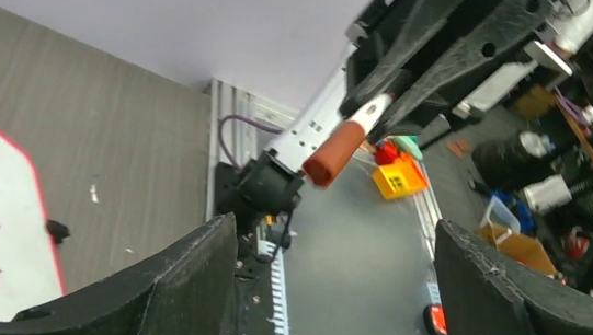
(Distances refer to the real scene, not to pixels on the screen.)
Any idea how far the spot at (446,282) is from the spot at (97,252)?

Around 55.4 centimeters

What distance is the spot at (97,252) from the camera at?

Around 59.0 centimeters

Looking at this photo, would you say the spot at (419,227) is nearer to the camera than the spot at (269,328)?

No

farther from camera: the spot at (75,66) or the spot at (385,91)?

The spot at (75,66)

How far back from the lens is the spot at (156,164)?

Around 72.6 centimeters

Estimate the distance from the camera to the spot at (446,282).

Around 11.5 centimeters

